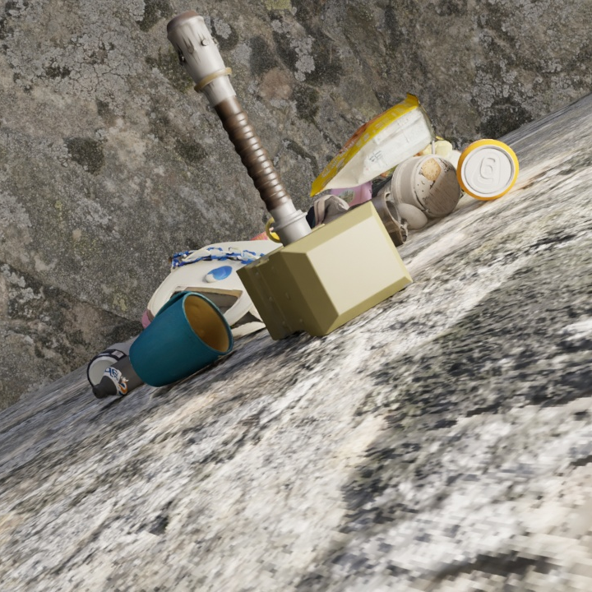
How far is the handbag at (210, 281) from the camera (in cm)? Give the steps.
Opposite edges: (142, 324), (264, 324)
Real span ≈ 16.1 cm
Span in pixels = 264 - 142 = 122 px
Focal length ≈ 750 px
Distance from the camera = focal length × real span / span in pixels = 750 × 16.1 / 122 = 99.0 cm
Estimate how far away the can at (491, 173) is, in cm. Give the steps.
Opposite edges: (456, 169), (519, 169)
Real span ≈ 8.7 cm
Span in pixels = 519 - 456 = 63 px
Distance from the camera = focal length × real span / span in pixels = 750 × 8.7 / 63 = 103.6 cm
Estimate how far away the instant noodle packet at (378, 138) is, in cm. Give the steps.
Opposite edges: (309, 193), (426, 115)
Real span ≈ 23.2 cm
Span in pixels = √((426 - 309)² + (193 - 115)²) = 141 px
Distance from the camera = focal length × real span / span in pixels = 750 × 23.2 / 141 = 123.4 cm
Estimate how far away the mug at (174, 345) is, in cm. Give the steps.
Opposite edges: (132, 366), (222, 314)
Real span ≈ 12.4 cm
Span in pixels = √((222 - 132)² + (366 - 314)²) = 104 px
Distance from the camera = focal length × real span / span in pixels = 750 × 12.4 / 104 = 89.4 cm
